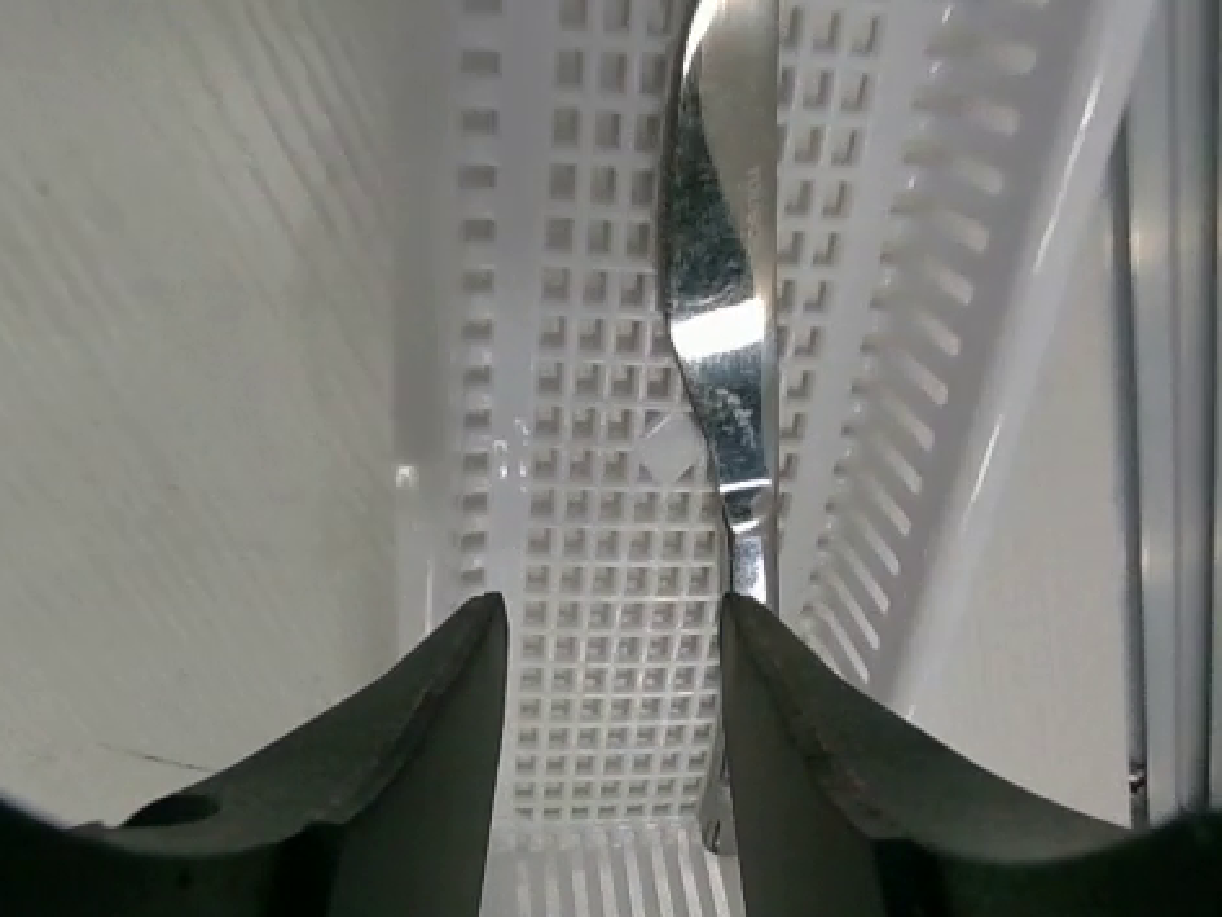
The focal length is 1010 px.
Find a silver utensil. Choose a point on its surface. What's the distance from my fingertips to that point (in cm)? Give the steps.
Where the fingertips would meet: pixel (609, 620), depth ≈ 14.9 cm
Silver utensil: pixel (715, 239), depth ≈ 18.0 cm
Forward = object depth - fingertip depth = 18.0 - 14.9 = 3.1 cm
Right of the fingertips ≈ 1.9 cm
Down from the fingertips ≈ -6.4 cm
Straight-line distance = sqrt(forward^2 + right^2 + down^2) = sqrt(3.1^2 + 1.9^2 + (-6.4)^2) = 7.4 cm
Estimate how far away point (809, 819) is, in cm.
8.1
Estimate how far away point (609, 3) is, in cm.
16.5
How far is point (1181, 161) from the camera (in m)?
0.200
